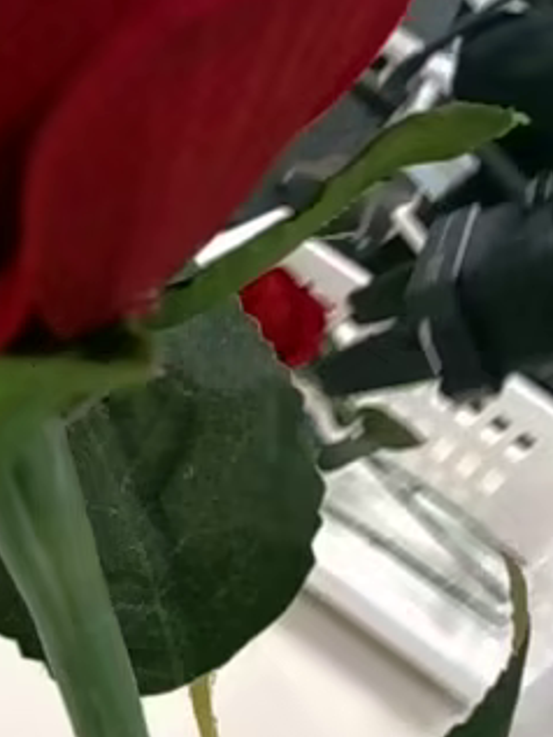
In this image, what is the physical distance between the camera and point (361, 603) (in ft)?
1.874

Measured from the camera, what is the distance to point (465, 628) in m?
0.644

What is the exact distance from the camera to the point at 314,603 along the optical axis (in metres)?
0.601

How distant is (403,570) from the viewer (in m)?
0.665

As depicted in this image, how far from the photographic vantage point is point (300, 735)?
0.504 m

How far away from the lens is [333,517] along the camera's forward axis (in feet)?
2.210

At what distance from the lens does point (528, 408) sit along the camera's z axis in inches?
30.35

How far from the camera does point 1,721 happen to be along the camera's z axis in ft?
1.382

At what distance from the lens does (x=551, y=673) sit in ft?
1.814
